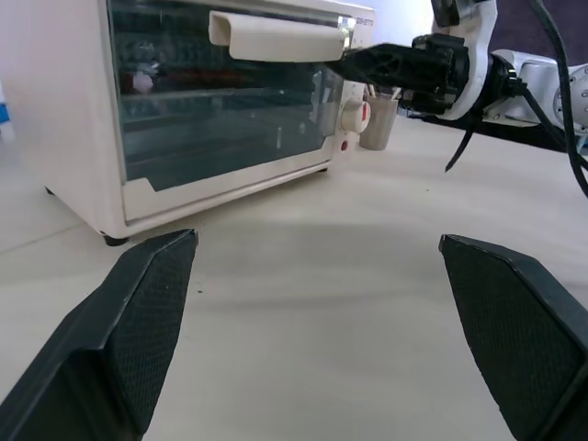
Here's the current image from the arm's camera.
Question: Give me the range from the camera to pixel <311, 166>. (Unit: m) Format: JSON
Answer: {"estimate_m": 0.417}

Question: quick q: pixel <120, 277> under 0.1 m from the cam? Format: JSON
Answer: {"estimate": true}

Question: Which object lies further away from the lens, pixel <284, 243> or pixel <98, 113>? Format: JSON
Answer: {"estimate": "pixel <284, 243>"}

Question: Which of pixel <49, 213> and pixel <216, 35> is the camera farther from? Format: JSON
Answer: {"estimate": "pixel <49, 213>"}

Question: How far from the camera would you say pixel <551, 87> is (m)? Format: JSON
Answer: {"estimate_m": 0.286}

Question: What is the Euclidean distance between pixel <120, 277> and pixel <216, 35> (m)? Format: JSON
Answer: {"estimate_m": 0.223}

